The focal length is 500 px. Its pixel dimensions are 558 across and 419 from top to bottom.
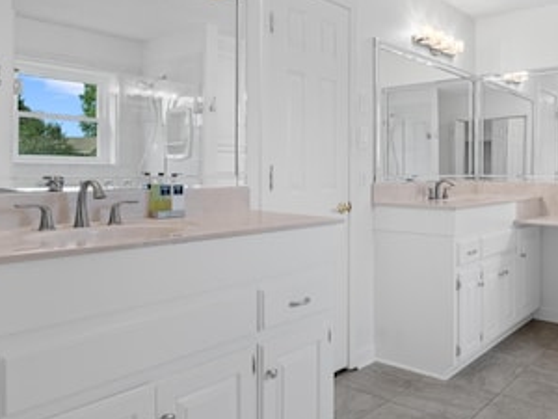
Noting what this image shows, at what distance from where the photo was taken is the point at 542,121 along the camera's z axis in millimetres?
3639

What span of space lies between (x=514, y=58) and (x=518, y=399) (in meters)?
2.63

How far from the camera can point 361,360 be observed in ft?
9.74

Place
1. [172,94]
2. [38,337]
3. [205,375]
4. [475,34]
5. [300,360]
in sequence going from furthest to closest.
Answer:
[475,34]
[172,94]
[300,360]
[205,375]
[38,337]

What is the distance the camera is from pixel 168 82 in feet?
6.95

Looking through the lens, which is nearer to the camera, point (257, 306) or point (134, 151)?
point (257, 306)

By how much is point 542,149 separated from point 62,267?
356cm

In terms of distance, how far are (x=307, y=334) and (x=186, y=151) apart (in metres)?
0.92

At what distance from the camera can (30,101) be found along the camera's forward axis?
1786 millimetres

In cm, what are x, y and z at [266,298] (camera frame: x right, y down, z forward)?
(-3, 28, 163)

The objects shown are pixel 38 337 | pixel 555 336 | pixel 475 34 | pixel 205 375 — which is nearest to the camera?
pixel 38 337

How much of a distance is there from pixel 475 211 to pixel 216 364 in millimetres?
1925

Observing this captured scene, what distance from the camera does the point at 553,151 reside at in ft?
11.8

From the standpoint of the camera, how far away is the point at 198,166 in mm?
2213

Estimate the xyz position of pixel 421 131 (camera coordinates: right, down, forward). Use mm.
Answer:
(990, -541, 3333)

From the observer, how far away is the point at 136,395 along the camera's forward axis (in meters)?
1.34

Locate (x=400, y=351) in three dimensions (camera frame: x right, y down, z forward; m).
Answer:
(0.73, 0.82, 2.94)

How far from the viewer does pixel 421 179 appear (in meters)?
3.33

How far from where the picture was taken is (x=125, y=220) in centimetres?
197

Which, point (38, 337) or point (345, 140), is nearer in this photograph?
point (38, 337)

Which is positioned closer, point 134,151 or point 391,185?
point 134,151

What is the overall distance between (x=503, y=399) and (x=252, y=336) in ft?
5.20

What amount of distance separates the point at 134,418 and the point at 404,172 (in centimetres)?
235
